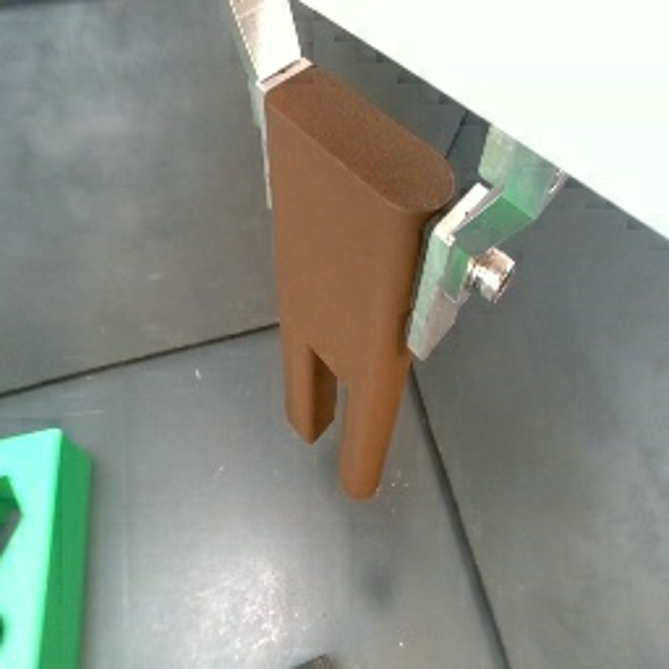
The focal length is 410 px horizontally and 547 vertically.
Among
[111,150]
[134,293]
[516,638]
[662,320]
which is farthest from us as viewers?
[134,293]

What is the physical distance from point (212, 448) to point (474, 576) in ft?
0.709

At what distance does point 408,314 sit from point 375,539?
0.691 ft

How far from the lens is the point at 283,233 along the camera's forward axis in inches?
6.38

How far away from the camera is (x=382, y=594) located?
29.7 cm

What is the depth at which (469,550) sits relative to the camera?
0.311m

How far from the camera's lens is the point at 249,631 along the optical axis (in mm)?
285

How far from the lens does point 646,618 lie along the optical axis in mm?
232

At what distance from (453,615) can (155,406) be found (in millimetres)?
266

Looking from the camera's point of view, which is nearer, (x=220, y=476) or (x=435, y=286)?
(x=435, y=286)

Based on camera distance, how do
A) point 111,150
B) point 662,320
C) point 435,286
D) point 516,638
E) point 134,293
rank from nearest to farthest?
1. point 435,286
2. point 662,320
3. point 516,638
4. point 111,150
5. point 134,293

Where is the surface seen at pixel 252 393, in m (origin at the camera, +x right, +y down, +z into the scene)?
(-0.065, 0.036, 0.356)

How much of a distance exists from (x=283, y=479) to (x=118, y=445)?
137 millimetres

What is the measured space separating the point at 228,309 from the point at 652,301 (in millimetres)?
311

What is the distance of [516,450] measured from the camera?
0.291 metres

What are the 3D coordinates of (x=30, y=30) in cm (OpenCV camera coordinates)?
(-21.2, -16.5, 29.0)

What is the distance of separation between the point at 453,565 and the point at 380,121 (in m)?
0.264

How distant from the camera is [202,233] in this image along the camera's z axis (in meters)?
0.345

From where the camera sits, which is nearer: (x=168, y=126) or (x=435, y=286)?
(x=435, y=286)

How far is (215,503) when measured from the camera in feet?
1.044

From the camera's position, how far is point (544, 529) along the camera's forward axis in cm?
27.1

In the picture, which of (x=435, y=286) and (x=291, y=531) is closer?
(x=435, y=286)

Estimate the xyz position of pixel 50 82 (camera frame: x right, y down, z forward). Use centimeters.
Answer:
(-20.4, -14.2, 29.9)
